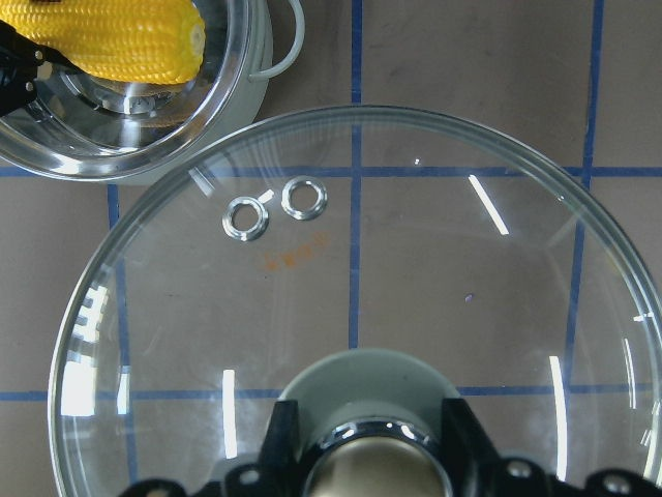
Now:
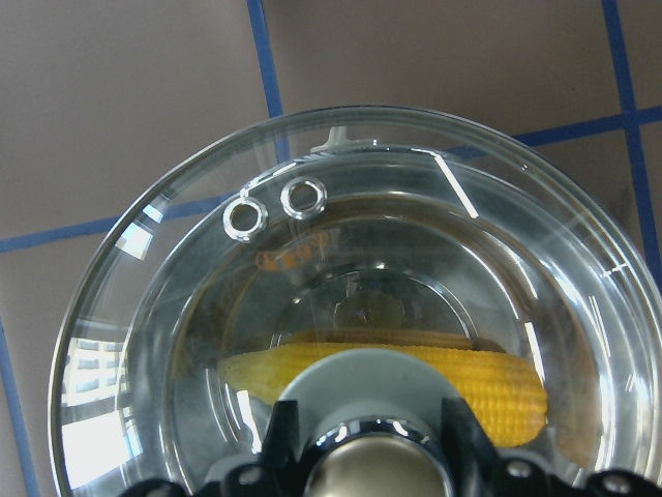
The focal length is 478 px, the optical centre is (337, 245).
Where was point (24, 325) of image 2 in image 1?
out of view
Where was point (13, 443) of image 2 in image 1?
out of view
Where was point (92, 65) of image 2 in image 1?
out of view
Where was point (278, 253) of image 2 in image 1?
out of view
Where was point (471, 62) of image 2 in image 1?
out of view
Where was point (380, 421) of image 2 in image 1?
moved
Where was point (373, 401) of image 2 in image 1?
moved
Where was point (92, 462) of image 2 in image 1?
out of view
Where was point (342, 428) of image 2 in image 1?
moved
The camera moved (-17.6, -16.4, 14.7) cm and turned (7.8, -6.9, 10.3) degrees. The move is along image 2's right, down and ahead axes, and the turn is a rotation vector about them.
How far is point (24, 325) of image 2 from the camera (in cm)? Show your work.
Match in image 1: out of view, so can't triangulate
Depth by eye ≈ 36.4 cm
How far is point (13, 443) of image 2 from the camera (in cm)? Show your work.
Match in image 1: out of view, so can't triangulate
Depth by eye ≈ 36.9 cm
